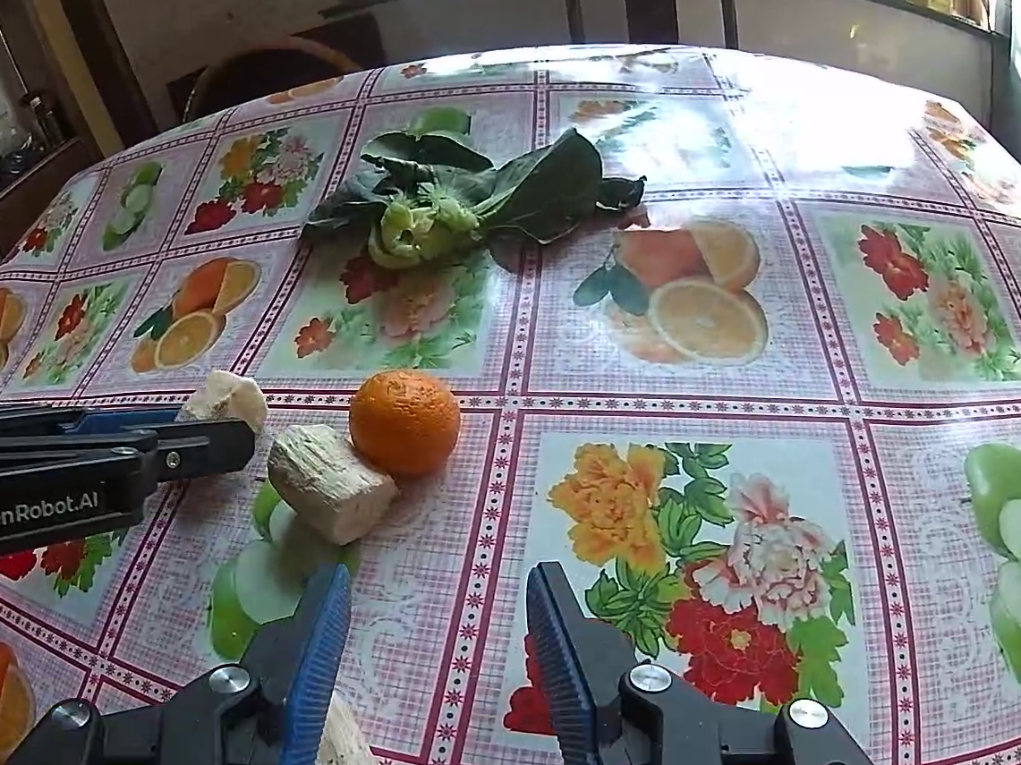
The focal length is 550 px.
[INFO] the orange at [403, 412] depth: 6 inches
